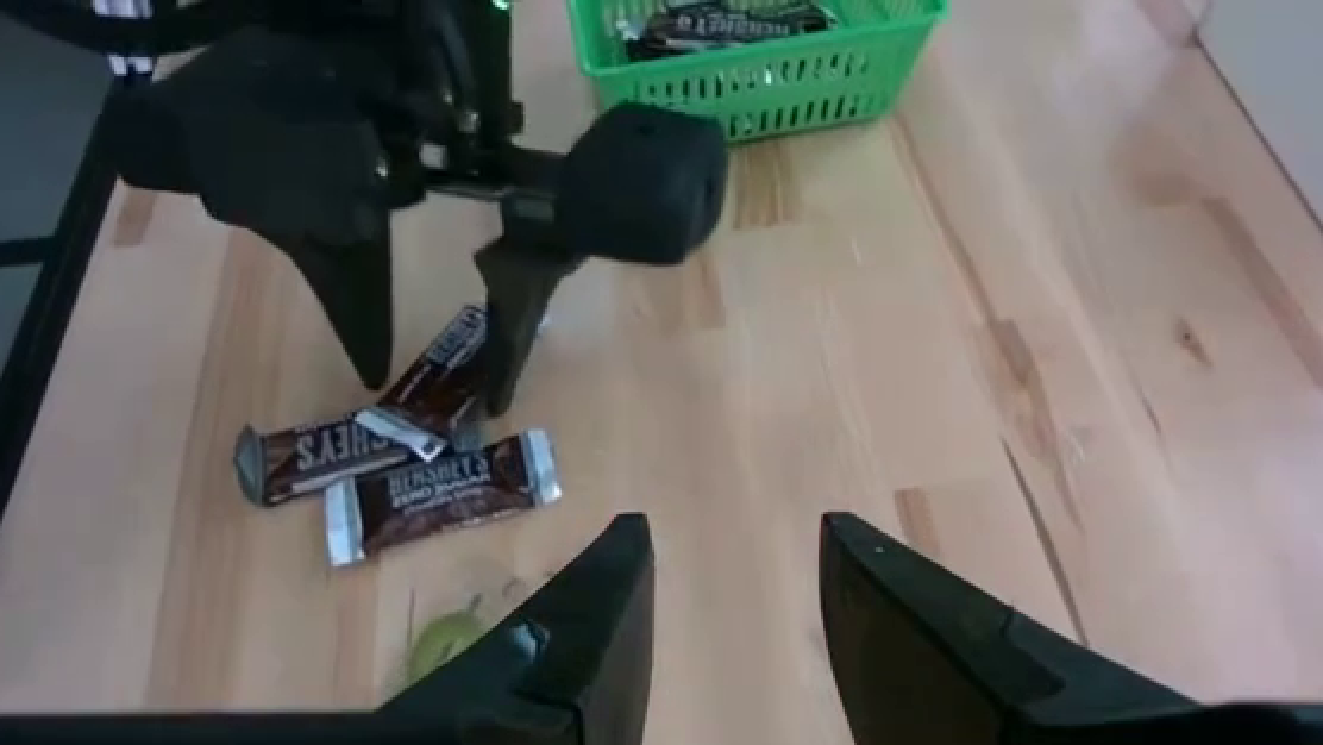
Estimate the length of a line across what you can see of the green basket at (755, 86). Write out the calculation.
Physical span: about 13.9 cm
Opposite edges: (586, 71), (910, 71)
Span in pixels = 910 - 586 = 324 px
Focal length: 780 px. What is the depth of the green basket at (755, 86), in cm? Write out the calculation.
Distance = focal length * physical span / span in pixels = 780 * 13.9 / 324 = 33.5 cm
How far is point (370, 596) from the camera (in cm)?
25.8
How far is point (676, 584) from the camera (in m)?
0.255
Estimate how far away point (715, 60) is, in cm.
30.4
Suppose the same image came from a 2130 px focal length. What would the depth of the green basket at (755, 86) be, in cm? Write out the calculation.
Distance = focal length * physical span / span in pixels = 2130 * 13.9 / 324 = 91.4 cm
